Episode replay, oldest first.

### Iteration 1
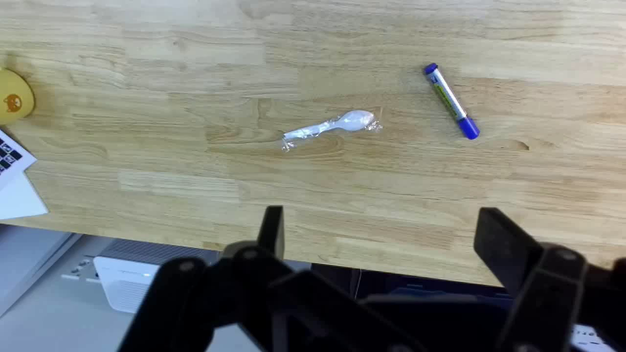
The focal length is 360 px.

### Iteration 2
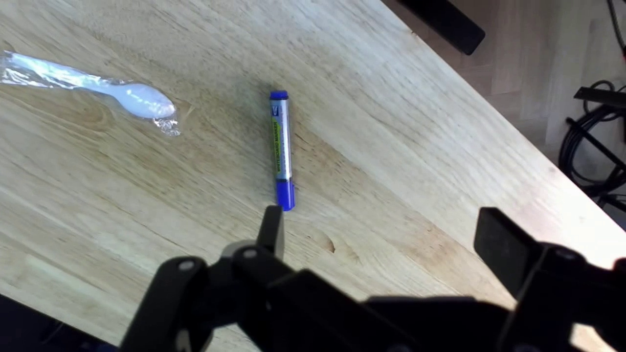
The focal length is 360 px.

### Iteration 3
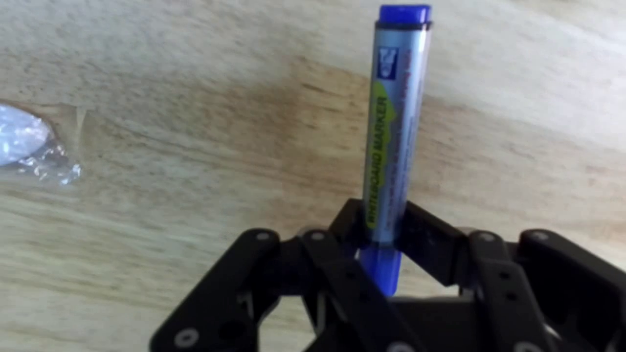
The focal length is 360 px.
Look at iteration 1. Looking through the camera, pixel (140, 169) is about 67.7 centimeters away.
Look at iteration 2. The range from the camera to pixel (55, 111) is 35.3 centimeters.
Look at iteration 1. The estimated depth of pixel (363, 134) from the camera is 57.2 centimeters.
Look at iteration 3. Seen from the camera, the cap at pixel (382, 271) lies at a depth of 9.8 centimeters.
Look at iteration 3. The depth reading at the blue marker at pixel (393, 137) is 12.7 centimeters.
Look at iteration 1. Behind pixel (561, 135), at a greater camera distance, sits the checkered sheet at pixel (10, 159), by 17.9 centimeters.
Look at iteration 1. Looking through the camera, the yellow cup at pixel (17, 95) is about 60.9 centimeters away.
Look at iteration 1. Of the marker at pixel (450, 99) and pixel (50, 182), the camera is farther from pixel (50, 182).
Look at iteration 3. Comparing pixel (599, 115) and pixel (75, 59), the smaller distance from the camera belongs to pixel (75, 59).
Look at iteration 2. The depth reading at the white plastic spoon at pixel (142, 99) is 34.5 centimeters.
